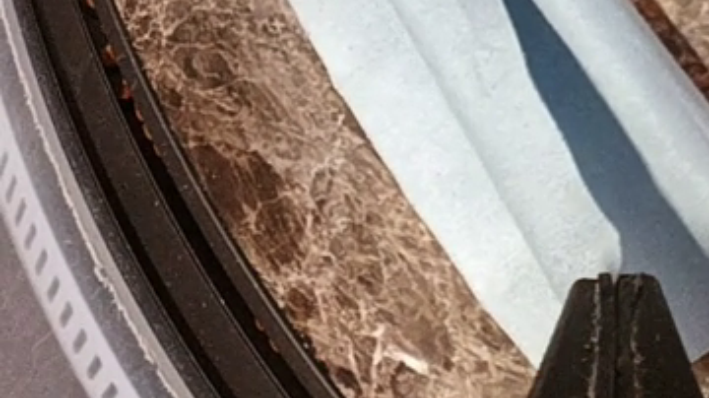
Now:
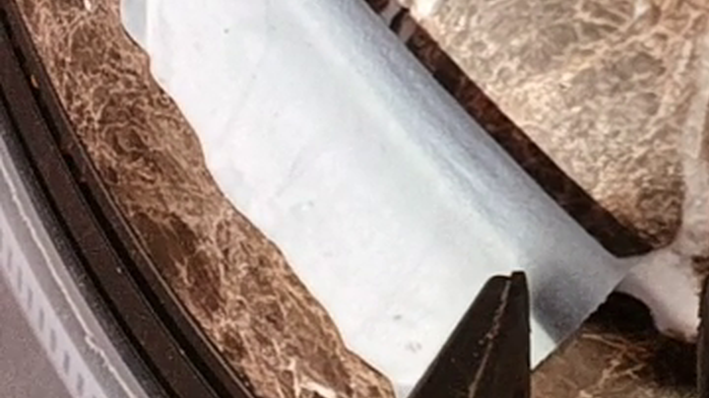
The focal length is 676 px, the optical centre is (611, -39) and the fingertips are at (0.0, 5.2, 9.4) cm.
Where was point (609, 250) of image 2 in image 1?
out of view
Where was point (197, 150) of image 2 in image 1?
[310, 89]
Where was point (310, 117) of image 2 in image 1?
[504, 65]
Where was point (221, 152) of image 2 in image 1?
[353, 91]
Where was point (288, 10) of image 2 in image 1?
out of view
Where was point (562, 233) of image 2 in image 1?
out of view
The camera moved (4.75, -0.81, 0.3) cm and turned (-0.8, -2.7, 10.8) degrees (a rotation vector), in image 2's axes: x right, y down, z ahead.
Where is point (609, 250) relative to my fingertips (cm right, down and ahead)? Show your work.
Same point in image 1: out of view, so can't triangulate
Estimated depth ≈ 10.7 cm
Right of the camera ≈ 0.0 cm
Down from the camera ≈ 4.9 cm
Offset = (right, down, depth) − fingertips = (0.0, 4.9, 10.7) − (0.0, 5.2, 9.4) = (0.0, -0.3, 1.3) cm
Between the fingers? maybe
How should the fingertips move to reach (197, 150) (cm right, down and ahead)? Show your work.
Same point in image 1: (310, 89)
Lens distortion: too large to triangulate
Estimated depth ≈ 14.3 cm
Right of the camera ≈ -10.4 cm
Down from the camera ≈ 4.7 cm
Offset = (right, down, depth) − fingertips = (-10.4, 4.7, 14.3) − (0.0, 5.2, 9.4) = (-10.4, -0.5, 4.9) cm
Between the fingers? no
